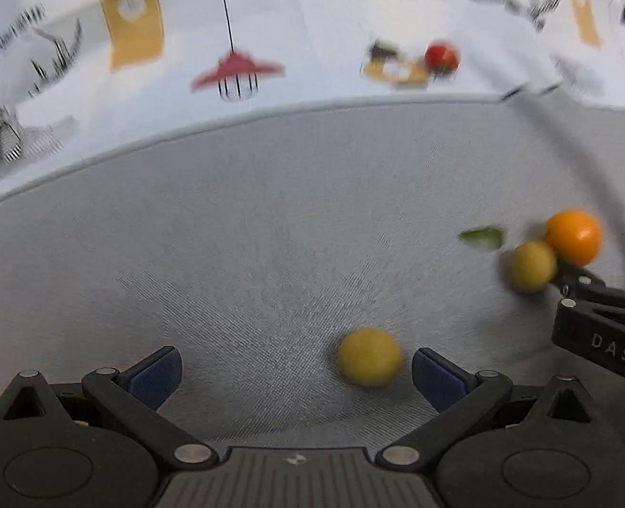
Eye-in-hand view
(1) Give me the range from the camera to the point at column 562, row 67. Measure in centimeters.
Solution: 29.2 centimeters
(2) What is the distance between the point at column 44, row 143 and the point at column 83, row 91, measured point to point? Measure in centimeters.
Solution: 6.8 centimeters
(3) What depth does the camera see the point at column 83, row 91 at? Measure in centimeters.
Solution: 27.1 centimeters
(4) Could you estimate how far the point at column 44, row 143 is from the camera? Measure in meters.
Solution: 0.245 meters
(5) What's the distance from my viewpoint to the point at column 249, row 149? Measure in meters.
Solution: 0.225 meters
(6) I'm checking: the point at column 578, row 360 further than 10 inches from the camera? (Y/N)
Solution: N
